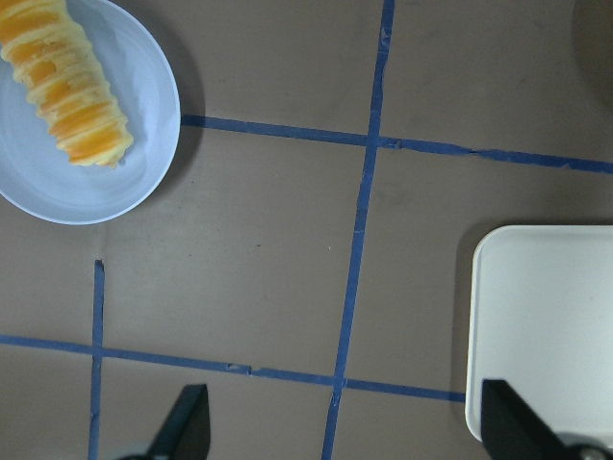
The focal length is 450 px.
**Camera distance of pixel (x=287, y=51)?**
Maybe 15.5 in.

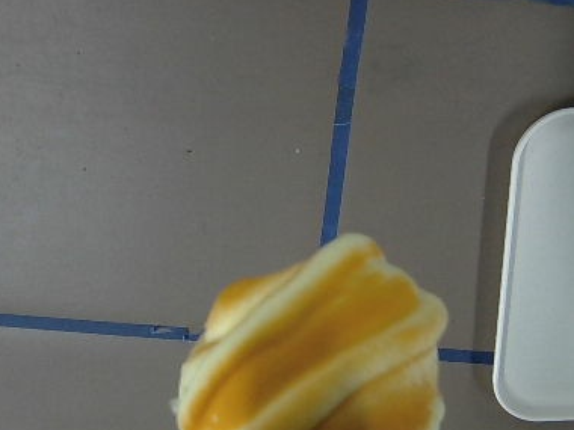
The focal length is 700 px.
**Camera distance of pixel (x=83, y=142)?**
Maybe 17.1 in.

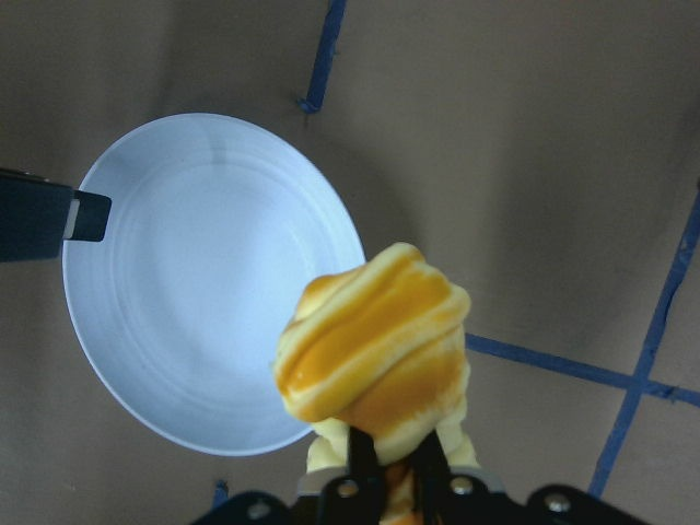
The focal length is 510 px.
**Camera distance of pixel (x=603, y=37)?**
Maybe 11.5 in.

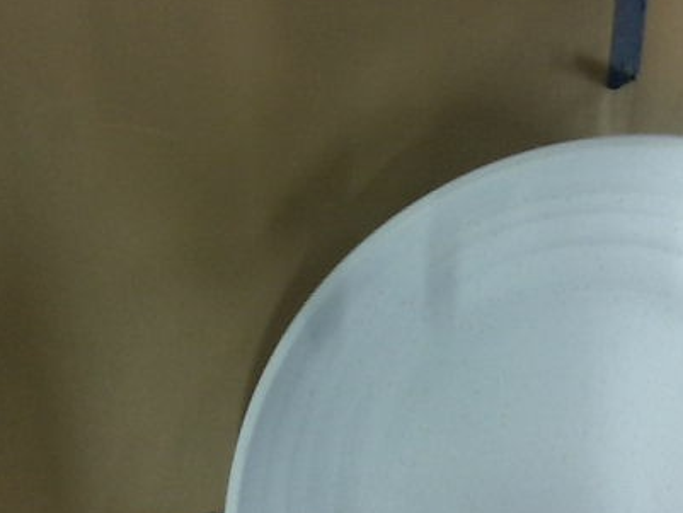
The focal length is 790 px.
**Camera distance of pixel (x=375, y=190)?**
Maybe 8.0 in.

